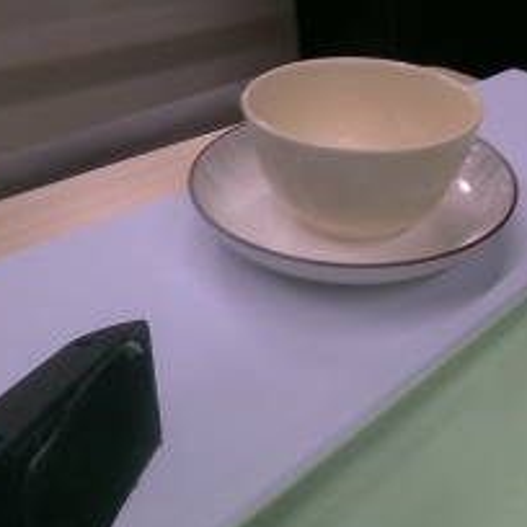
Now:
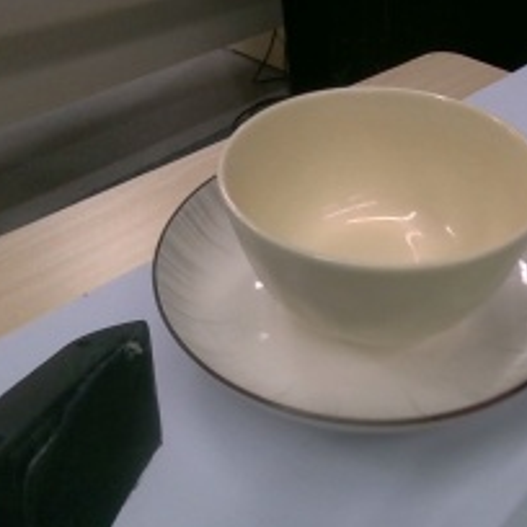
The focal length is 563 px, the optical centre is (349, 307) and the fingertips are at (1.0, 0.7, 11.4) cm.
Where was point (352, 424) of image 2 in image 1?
[342, 267]
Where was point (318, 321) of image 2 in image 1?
[317, 213]
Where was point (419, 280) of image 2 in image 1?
[390, 163]
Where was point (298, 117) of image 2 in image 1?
[303, 75]
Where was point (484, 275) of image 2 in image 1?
[434, 169]
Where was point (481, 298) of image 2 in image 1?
[433, 197]
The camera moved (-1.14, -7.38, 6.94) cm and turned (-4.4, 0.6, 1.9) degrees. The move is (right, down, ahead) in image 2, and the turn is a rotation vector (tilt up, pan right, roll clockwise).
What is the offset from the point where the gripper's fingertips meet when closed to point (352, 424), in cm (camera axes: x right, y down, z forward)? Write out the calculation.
Match in image 1: (342, 267)
Lens distortion: small
Without the rotation = (342, 267) rotated by (4.4, -0.6, -1.9) degrees = (334, 224)
Shift in y = 224 − 424 = -200 px
Pixels from centre = 224 − 307 = -83 px
Depth = (focal length × move down − pixels from centre × move ahead) / shift = (563 × (-7.38) − (-83) × 6.94) / (-200) = (-4154.94 − (-576.02)) / (-200) = -3578.92 / (-200) = 17.9 cm
Right of the camera = (x − centre x) × depth / focal length = (352 − 349) × 17.9 / 563 = 0.1 cm
Down from the camera = (y − centre y) × depth / focal length = (424 − 307) × 17.9 / 563 = 3.7 cm
Offset = (right, down, depth) − fingertips = (0.1, 3.7, 17.9) − (1.0, 0.7, 11.4) = (-0.9, 3.0, 6.5) cm
Would closing now pinch that exact spot? no
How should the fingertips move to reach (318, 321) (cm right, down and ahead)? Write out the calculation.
Match in image 1: (317, 213)
Lens distortion: small
Without the rotation = (317, 213) rotated by (4.4, -0.6, -1.9) degrees = (307, 169)
Shift in y = 169 − 321 = -152 px
Pixels from centre = 169 − 307 = -138 px
Depth = (focal length × move down − pixels from centre × move ahead) / shift = (563 × (-7.38) − (-138) × 6.94) / (-152) = (-4154.94 − (-957.72)) / (-152) = -3197.22 / (-152) = 21.0 cm
Right of the camera = (x − centre x) × depth / focal length = (318 − 349) × 21.0 / 563 = -1.2 cm
Down from the camera = (y − centre y) × depth / focal length = (321 − 307) × 21.0 / 563 = 0.5 cm
Offset = (right, down, depth) − fingertips = (-1.2, 0.5, 21.0) − (1.0, 0.7, 11.4) = (-2.2, -0.2, 9.6) cm
Would closing now pinch that exact spot? no
